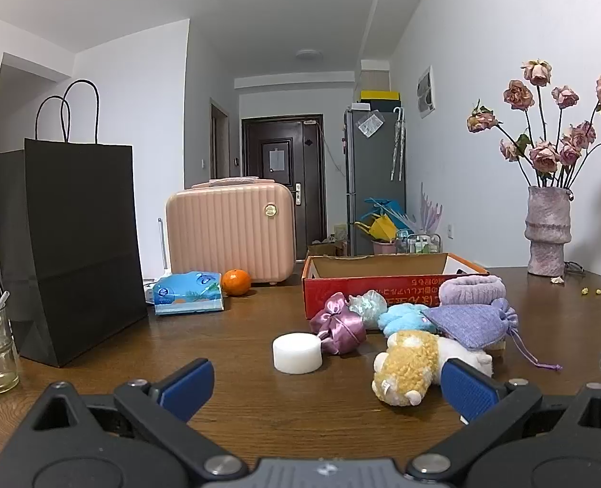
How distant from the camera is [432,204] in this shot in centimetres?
247.9

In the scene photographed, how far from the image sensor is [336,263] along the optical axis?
2.590 feet

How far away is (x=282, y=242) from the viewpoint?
0.805m

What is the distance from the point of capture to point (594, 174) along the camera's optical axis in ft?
2.499

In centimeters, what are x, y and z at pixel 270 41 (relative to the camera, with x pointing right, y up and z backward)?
(-36.2, 219.4, -340.2)

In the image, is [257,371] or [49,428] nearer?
[49,428]

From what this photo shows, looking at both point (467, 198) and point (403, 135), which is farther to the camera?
point (403, 135)

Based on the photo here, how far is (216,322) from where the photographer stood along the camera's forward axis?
0.587 m

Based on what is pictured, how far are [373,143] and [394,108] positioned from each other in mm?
444

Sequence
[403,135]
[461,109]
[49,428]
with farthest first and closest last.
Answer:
[403,135] > [461,109] > [49,428]

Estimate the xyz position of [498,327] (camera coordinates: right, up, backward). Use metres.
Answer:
(0.221, -0.091, -0.348)

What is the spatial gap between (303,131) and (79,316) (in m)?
4.773

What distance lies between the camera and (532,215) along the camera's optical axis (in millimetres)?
791

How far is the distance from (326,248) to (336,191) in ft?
2.924

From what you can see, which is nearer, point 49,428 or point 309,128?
point 49,428

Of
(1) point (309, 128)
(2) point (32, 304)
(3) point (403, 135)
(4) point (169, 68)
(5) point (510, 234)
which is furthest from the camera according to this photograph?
(1) point (309, 128)

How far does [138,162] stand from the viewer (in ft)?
9.497

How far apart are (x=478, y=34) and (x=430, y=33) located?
0.860 metres

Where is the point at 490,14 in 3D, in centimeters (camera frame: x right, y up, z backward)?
(83.7, 109.5, -122.3)

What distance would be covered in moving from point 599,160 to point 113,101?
351.0 centimetres

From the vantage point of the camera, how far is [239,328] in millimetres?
560

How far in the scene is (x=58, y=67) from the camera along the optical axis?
258.2cm

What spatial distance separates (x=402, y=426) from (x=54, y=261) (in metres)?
0.485
